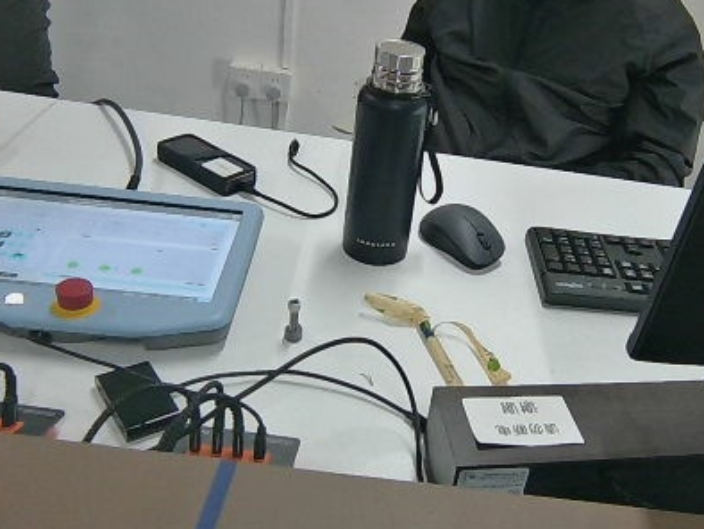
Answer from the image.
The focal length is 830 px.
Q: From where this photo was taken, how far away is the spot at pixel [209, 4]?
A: Looks like 2.255 m.
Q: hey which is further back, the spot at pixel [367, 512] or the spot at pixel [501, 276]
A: Farther: the spot at pixel [501, 276]
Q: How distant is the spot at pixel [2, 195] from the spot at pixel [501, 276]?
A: About 0.510 m.
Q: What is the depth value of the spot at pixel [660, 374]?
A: The spot at pixel [660, 374] sits about 0.754 m away.
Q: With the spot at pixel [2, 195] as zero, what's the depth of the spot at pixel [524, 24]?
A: About 0.513 m further away.
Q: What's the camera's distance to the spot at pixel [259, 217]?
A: Estimated at 0.864 m.
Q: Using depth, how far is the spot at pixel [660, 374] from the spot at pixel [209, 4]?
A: Around 1.828 m, point to point.
